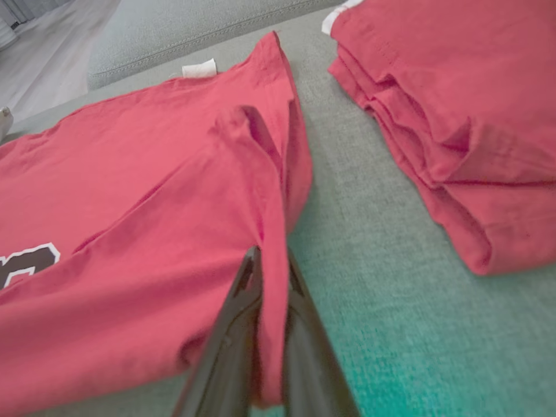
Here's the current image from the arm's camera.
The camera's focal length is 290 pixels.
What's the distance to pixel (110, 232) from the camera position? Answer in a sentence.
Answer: In camera coordinates, pixel (110, 232) has a depth of 5.3 inches.
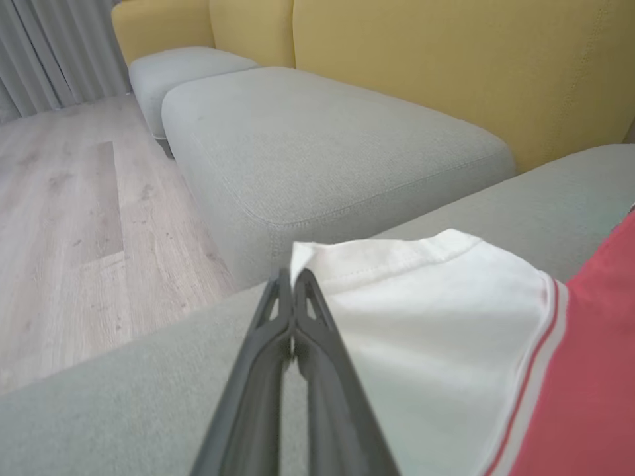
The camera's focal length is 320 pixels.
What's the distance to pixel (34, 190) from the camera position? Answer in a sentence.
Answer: In camera coordinates, pixel (34, 190) has a depth of 53.7 inches.
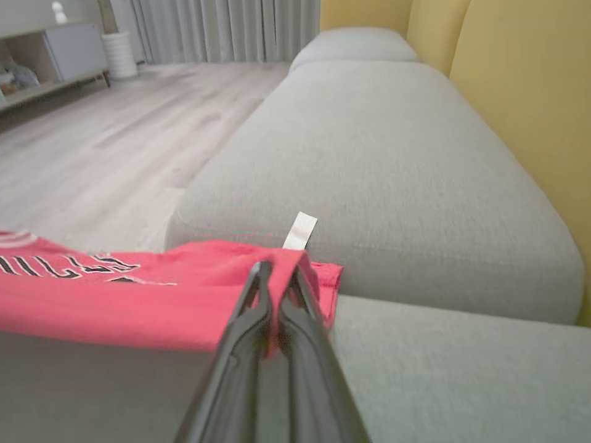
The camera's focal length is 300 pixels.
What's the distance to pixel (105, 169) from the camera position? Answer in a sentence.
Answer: In camera coordinates, pixel (105, 169) has a depth of 50.6 inches.
